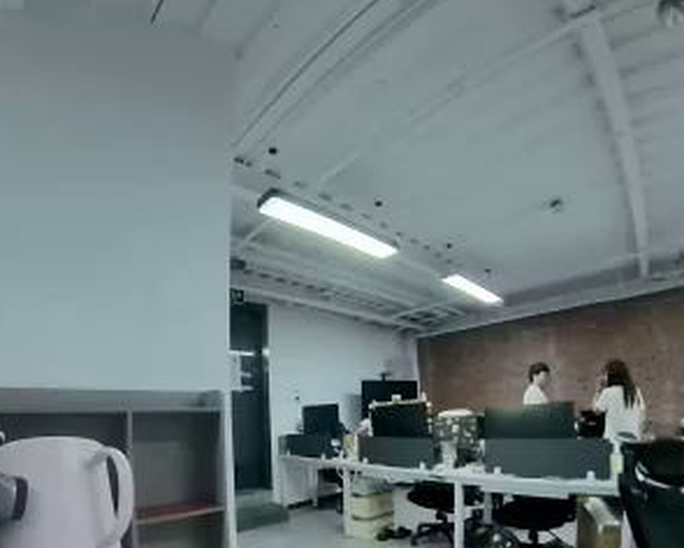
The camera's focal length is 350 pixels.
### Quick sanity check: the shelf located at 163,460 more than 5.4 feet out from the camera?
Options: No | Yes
No

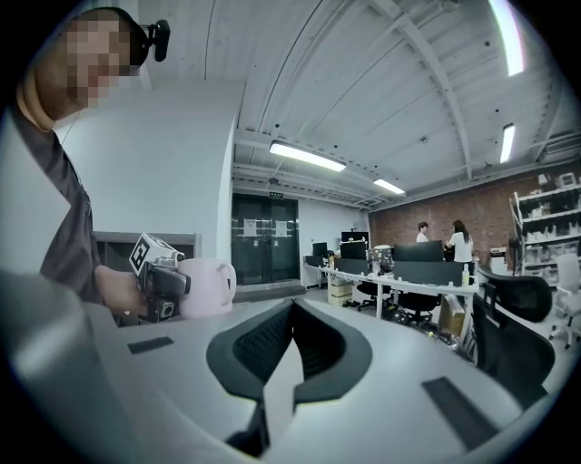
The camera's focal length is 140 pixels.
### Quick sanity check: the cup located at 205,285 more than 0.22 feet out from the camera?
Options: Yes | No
Yes

